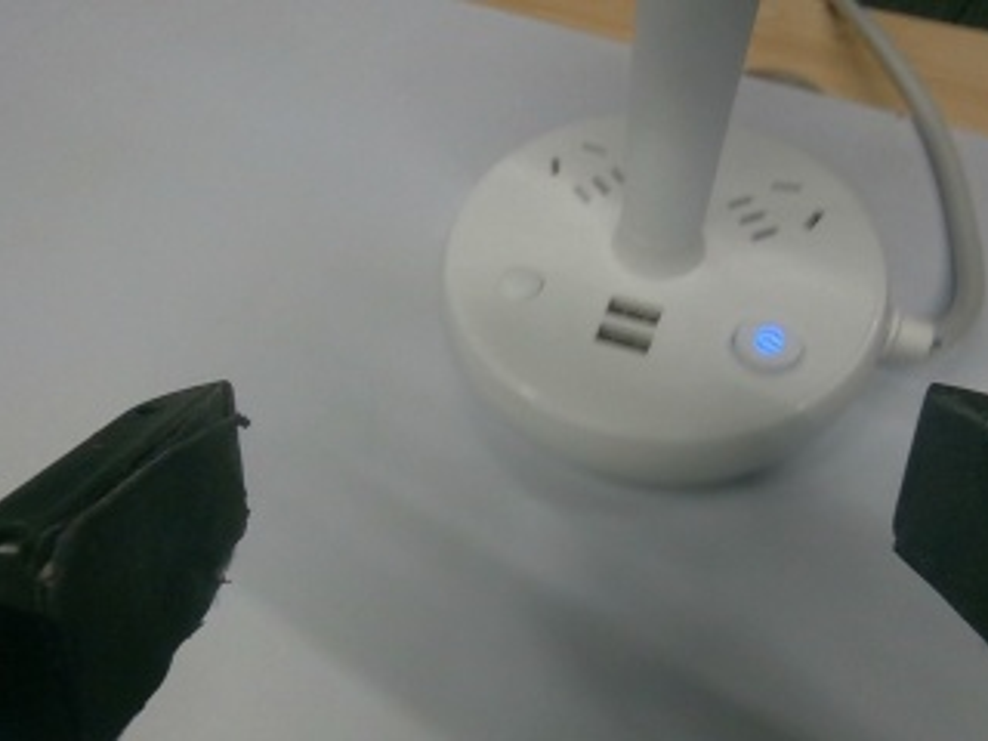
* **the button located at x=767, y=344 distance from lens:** 6 inches
